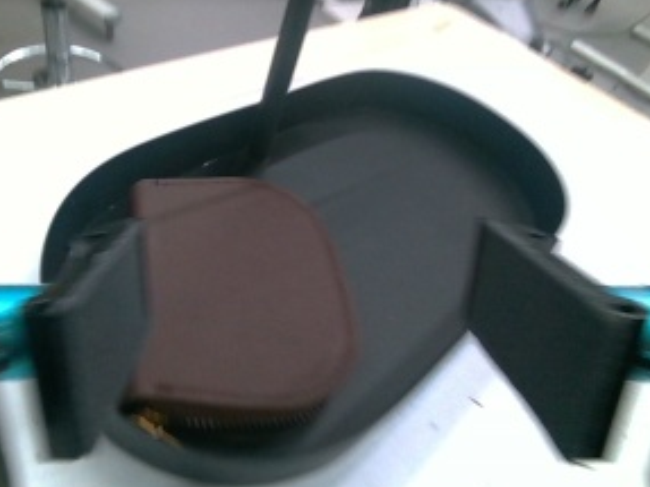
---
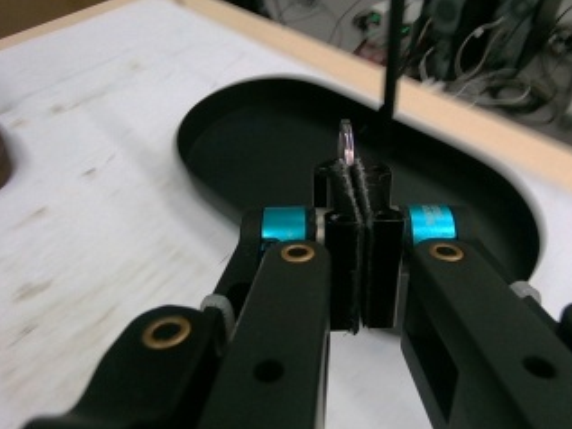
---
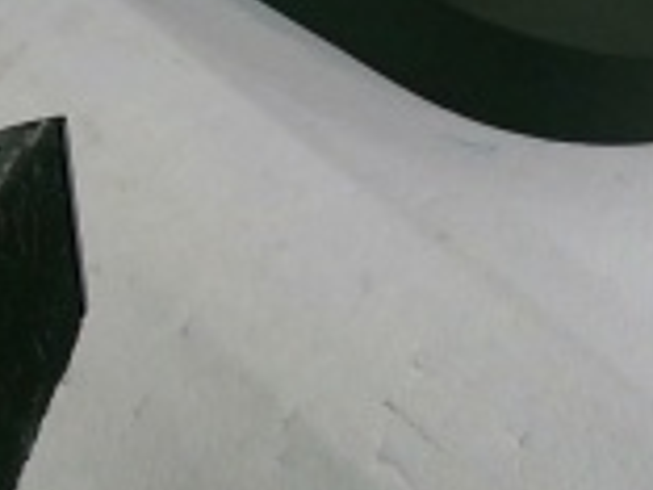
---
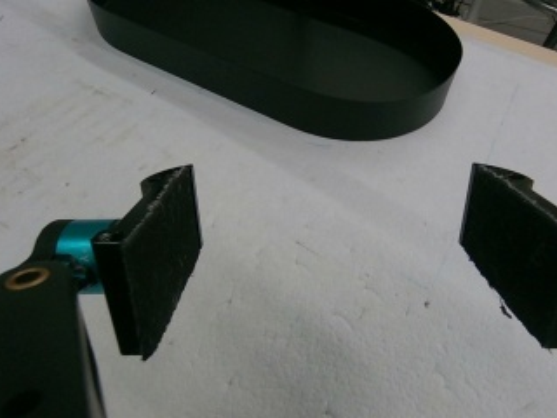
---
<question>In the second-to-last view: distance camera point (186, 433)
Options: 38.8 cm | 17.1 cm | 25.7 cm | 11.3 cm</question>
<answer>17.1 cm</answer>
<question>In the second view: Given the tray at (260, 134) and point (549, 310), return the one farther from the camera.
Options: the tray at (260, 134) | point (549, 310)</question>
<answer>the tray at (260, 134)</answer>
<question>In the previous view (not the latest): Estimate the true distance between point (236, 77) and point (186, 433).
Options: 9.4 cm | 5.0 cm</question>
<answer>9.4 cm</answer>
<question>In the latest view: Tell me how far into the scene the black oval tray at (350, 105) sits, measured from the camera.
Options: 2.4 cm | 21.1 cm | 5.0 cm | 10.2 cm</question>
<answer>21.1 cm</answer>
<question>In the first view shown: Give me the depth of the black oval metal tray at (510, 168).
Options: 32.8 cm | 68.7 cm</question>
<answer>32.8 cm</answer>
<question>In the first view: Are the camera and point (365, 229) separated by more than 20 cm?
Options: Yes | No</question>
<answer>Yes</answer>
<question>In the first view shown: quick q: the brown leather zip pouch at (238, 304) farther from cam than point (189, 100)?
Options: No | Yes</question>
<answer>No</answer>
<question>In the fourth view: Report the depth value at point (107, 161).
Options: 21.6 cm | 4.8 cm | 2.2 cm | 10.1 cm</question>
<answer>21.6 cm</answer>
